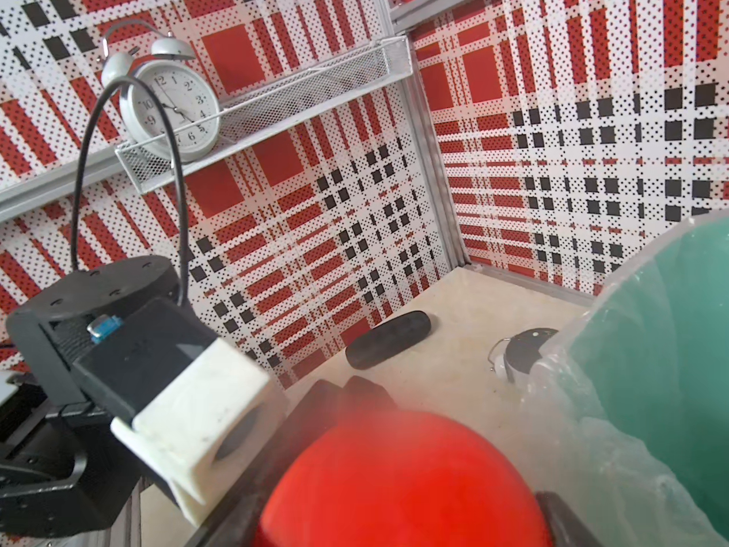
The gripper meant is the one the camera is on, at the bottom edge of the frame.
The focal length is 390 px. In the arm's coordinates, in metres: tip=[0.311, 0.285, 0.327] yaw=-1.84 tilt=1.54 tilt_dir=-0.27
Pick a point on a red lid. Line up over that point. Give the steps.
Red lid: at (402, 545)
Where the gripper would land: (399, 530)
Error right in the image ≈ 0.007 m
Error up in the image ≈ -0.017 m
Image right, in the arm's axes = (cos(yaw), sin(yaw)) = (cos(-1.84), sin(-1.84)) = (-0.266, -0.964)
Image up, in the arm's axes = (-sin(yaw), cos(yaw)) = (0.964, -0.266)
Move = error right · image right + error up · image up = 0.007 · (-0.266, -0.964) + (-0.017) · (0.964, -0.266) = (-0.018, -0.002) m
New position = tip + move = (0.311, 0.285) + (-0.018, -0.002) = (0.293, 0.283) m
Length of the move = √((-0.018)² + (-0.002)²) = 0.018 m
Lined up already (within 0.02 m)? 0.018 < 0.02, so yes
